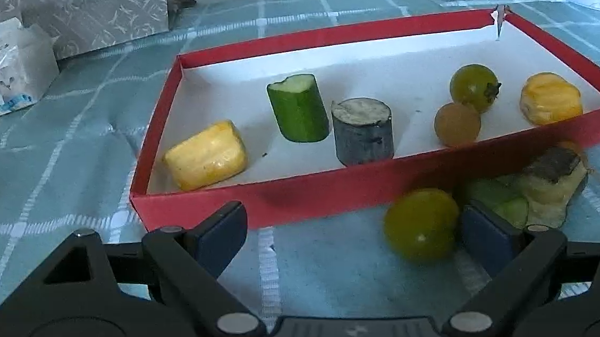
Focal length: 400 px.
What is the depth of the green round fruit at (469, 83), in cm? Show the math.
Actual size ~ 3.4 cm
Edges: (453, 76), (497, 96)
Apparent size = sqrt((497 - 453)**2 + (96 - 76)**2) = 48 px
Distance = focal length * actual size / apparent size = 400 * 3.4 / 48 = 28.3 cm
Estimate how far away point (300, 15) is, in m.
0.491
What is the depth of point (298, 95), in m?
0.242
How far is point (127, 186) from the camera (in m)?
0.225
